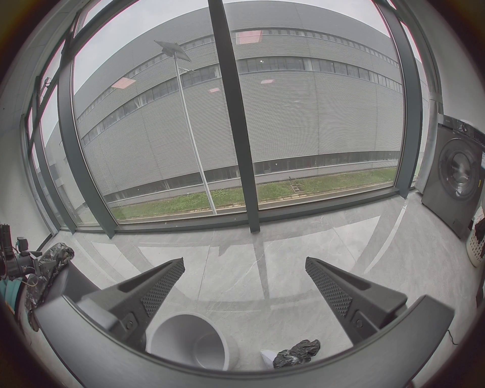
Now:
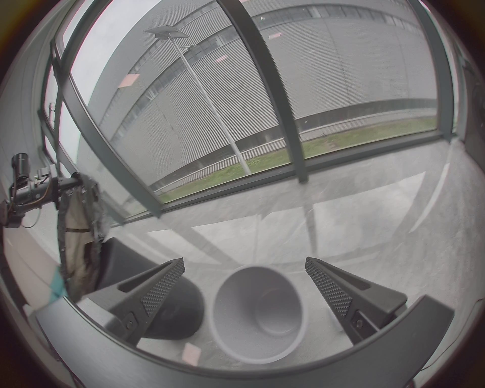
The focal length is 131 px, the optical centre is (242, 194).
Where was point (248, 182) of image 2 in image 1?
[204, 223]
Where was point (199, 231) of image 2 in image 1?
[150, 262]
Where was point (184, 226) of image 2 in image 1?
[135, 253]
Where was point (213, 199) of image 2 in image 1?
[168, 233]
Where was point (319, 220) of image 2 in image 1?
[262, 272]
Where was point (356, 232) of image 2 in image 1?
[294, 287]
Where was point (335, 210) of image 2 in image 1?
[278, 263]
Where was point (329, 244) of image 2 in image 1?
[267, 296]
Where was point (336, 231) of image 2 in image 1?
[276, 284]
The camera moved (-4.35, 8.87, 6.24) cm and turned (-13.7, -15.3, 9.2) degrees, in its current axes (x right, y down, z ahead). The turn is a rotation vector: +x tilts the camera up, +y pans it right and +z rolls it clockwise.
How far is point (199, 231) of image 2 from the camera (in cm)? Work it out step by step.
In image 1: (150, 262)
Lens distortion: too large to triangulate
Depth by eye ≈ 86.0 cm
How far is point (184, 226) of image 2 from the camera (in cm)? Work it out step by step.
In image 1: (135, 253)
Lens distortion: too large to triangulate
Depth by eye ≈ 97.4 cm
